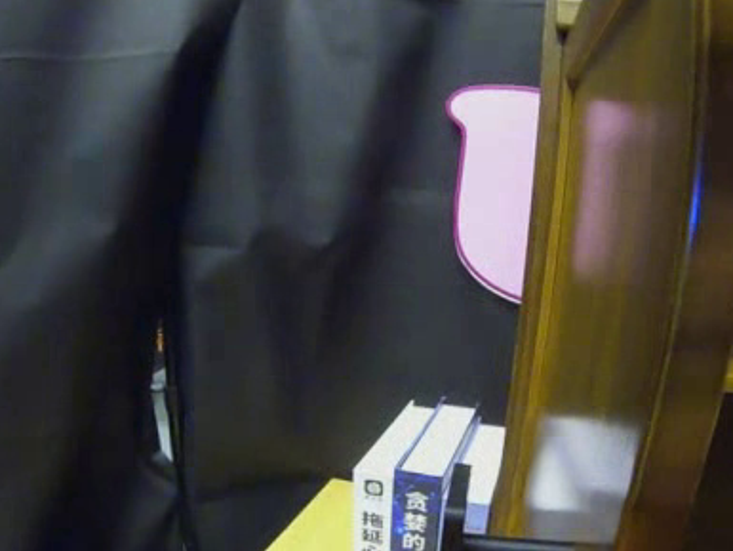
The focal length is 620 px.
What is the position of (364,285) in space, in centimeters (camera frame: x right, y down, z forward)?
(-0.3, 1.3, 71.8)

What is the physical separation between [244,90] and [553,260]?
438 millimetres

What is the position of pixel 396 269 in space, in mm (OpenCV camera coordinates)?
(35, -8, 712)

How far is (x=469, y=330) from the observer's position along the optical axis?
2.350 feet

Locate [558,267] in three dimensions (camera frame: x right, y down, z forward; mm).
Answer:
(111, -6, 339)

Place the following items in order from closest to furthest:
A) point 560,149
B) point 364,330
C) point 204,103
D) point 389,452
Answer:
1. point 560,149
2. point 389,452
3. point 204,103
4. point 364,330

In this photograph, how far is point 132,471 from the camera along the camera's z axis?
64.8 centimetres

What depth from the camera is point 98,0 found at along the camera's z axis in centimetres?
49.2

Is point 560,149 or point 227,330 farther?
point 227,330

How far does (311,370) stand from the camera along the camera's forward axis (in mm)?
725

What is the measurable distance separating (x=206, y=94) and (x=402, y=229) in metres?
0.284

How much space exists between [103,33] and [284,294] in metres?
0.376

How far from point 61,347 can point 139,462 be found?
222 mm

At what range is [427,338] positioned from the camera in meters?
0.721

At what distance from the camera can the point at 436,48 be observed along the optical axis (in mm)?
670

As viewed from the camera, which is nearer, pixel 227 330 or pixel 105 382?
pixel 105 382

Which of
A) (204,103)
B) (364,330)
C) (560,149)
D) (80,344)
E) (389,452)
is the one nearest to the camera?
(560,149)

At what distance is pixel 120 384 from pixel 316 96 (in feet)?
1.368

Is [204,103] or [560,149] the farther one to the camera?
[204,103]

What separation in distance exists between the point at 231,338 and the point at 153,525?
0.950 feet

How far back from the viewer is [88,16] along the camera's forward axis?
1.595 feet

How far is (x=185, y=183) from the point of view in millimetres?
628

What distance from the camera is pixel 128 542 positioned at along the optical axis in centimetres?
64.2
